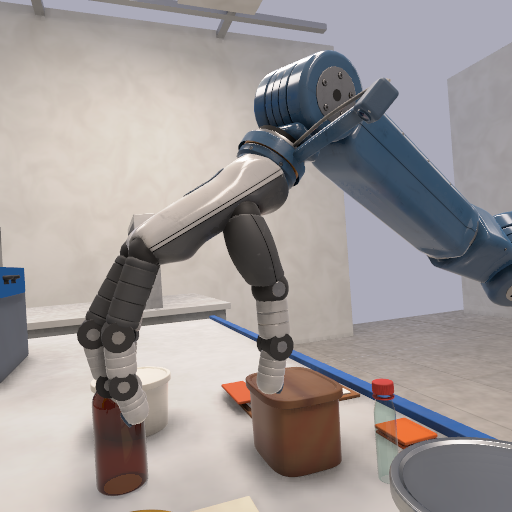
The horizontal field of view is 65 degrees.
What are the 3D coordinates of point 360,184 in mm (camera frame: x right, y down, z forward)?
(112, -77, 433)

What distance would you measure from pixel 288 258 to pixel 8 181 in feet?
11.26

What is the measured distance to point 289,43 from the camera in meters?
5.61

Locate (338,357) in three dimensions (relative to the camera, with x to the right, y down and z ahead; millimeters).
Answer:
(946, 1164, 4633)

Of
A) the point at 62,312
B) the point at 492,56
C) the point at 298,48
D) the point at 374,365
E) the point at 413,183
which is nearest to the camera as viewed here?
the point at 413,183

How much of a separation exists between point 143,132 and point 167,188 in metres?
0.73

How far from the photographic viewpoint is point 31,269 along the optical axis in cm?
445.2

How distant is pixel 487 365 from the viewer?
3.94 m

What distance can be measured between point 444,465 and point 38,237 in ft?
16.27

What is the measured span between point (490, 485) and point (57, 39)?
565.1 centimetres

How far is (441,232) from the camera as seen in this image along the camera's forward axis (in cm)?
48.7

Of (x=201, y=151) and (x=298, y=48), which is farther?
(x=298, y=48)

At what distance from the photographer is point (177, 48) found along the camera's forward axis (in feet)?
16.67

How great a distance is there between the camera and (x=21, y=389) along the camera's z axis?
843mm

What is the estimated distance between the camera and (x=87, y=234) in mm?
4656

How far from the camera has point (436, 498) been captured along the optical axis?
197 millimetres

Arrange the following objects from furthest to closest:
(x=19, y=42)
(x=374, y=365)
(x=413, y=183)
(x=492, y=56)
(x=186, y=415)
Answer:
(x=492, y=56), (x=19, y=42), (x=374, y=365), (x=186, y=415), (x=413, y=183)

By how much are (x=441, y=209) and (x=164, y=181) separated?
187.71 inches

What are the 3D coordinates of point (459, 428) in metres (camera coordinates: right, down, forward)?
(0.252, 0.213, 0.499)

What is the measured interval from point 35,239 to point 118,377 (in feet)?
15.77

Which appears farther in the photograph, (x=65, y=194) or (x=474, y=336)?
(x=474, y=336)

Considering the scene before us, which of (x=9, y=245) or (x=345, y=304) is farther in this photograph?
(x=345, y=304)

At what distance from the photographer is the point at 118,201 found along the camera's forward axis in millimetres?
4782
